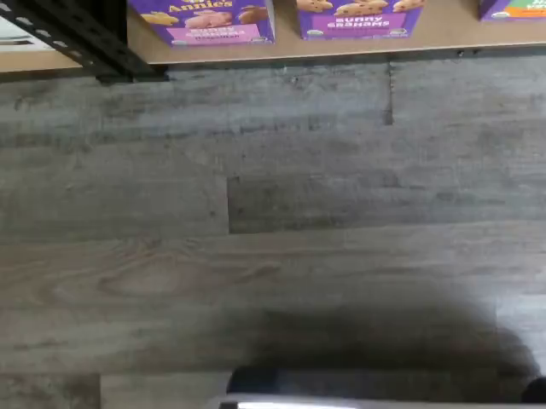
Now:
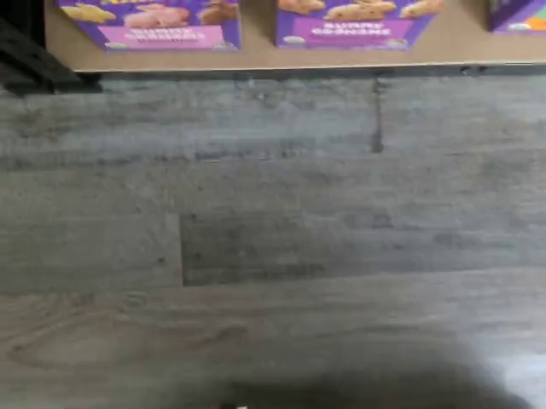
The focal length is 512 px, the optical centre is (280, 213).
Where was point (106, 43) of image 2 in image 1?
[172, 41]
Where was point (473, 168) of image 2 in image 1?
[471, 136]
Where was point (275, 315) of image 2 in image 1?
[303, 258]
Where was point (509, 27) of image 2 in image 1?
[493, 15]
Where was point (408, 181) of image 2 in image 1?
[414, 149]
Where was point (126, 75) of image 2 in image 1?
[186, 66]
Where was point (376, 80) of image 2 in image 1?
[388, 64]
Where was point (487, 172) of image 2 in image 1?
[483, 140]
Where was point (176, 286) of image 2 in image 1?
[224, 234]
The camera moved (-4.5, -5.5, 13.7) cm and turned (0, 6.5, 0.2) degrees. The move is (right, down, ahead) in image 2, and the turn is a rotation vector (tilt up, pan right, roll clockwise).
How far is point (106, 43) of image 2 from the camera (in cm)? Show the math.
Match in image 1: (172, 41)
Lens distortion: small
With the camera's turn undone = (172, 41) rotated by (0, -6.5, -0.2) degrees = (109, 36)
Disparity in y = 36 - 43 = -7 px, too small to triangulate
Depth ≈ 49.0 cm
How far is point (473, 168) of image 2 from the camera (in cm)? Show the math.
Match in image 1: (471, 136)
Lens distortion: small
With the camera's turn undone = (471, 136) rotated by (0, -6.5, -0.2) degrees = (407, 138)
Disparity in x = 407 - 473 = -66 px
Pixels from centre = 407 - 280 = 127 px
Depth = (focal length * move right - pixels from centre * move ahead) / disparity = (512 * (-4.5) - 127 * 13.7) / (-66) = (-2304 - 1739.9) / (-66) = -4043.9 / (-66) = 61.3 cm
